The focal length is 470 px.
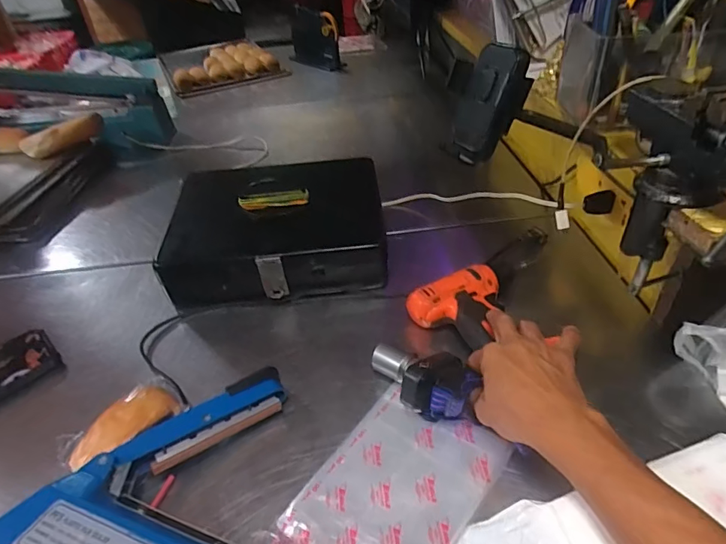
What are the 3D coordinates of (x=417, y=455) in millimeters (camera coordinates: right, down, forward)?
(51, 173, 440)

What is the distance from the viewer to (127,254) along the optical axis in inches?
29.16

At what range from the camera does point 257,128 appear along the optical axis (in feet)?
4.799

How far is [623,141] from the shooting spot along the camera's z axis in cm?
46.9

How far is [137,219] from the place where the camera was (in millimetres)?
791

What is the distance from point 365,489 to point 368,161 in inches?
18.40

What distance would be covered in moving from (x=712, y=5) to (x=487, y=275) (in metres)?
0.336

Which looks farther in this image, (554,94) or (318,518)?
(554,94)

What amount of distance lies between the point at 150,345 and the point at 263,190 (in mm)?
248

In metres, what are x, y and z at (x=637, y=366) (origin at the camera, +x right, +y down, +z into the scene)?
(0.335, 0.116, 0.568)

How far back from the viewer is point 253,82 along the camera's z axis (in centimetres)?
139.4

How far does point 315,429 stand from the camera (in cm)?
47.8

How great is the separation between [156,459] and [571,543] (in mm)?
350

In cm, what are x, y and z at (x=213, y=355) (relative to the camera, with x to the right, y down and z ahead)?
(-18.4, 10.3, 57.5)

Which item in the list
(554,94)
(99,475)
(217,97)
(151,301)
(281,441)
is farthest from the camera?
(217,97)

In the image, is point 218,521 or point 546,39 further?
point 546,39

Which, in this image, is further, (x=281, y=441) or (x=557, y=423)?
(x=281, y=441)

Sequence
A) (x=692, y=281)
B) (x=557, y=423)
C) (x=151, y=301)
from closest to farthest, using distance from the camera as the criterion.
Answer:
(x=557, y=423) → (x=692, y=281) → (x=151, y=301)

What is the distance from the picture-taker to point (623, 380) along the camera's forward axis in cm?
59.0

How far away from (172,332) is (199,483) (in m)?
0.217

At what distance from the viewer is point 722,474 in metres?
0.356

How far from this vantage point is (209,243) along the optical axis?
0.627 m

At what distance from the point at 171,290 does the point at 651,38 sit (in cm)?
60.9
